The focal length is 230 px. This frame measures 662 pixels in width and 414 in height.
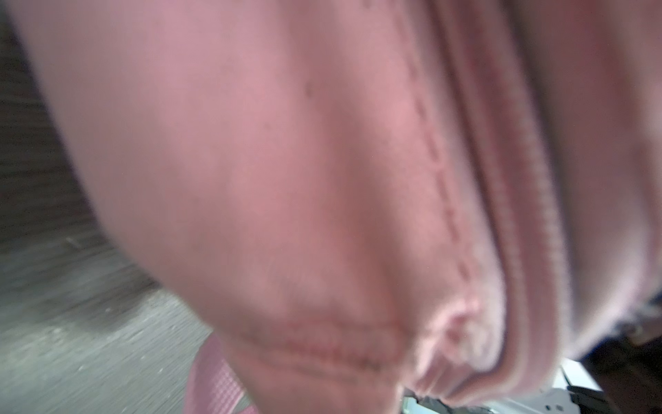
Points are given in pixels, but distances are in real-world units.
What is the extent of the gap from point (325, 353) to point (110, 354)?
108mm

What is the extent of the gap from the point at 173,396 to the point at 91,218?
109 millimetres

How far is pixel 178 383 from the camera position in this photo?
13.6 cm

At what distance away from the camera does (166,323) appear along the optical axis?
0.125 meters

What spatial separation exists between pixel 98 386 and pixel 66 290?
0.151 feet

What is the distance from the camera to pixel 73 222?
87mm

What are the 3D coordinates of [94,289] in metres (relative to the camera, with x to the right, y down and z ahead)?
(-0.101, 0.035, 0.096)

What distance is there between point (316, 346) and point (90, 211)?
101mm

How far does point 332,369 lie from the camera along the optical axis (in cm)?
6.5

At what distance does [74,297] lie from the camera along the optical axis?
9.0 centimetres

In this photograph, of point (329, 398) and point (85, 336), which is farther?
point (85, 336)

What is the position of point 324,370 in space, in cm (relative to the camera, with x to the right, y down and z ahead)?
(-0.4, 4.5, 6.5)

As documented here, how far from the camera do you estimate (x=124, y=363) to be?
109 millimetres

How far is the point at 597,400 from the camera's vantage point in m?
0.311

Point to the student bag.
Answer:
(286,161)

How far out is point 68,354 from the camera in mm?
91
